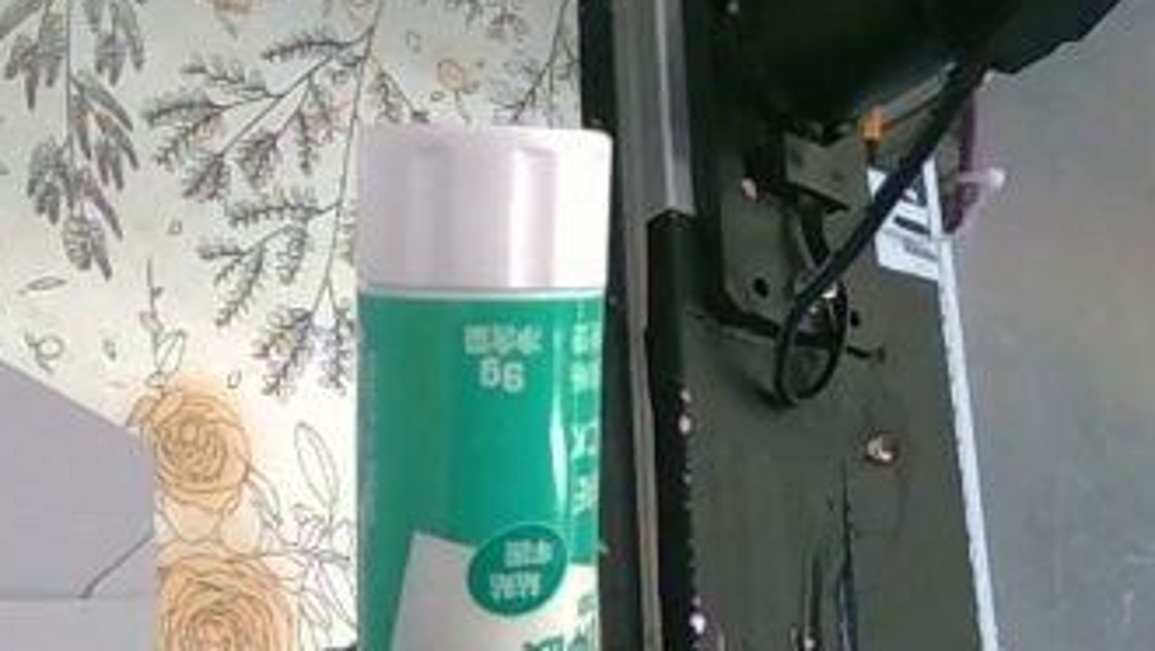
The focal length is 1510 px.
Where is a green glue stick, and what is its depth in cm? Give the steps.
Location: (484, 537)
Opposite edges: (358, 589), (596, 589)
Apparent span = 596 - 358 = 238 px
Real span ≈ 1.9 cm
Distance from the camera = focal length * real span / apparent span = 1510 * 1.9 / 238 = 12.1 cm
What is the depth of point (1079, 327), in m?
0.56
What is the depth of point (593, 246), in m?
0.11
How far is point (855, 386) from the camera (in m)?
0.47
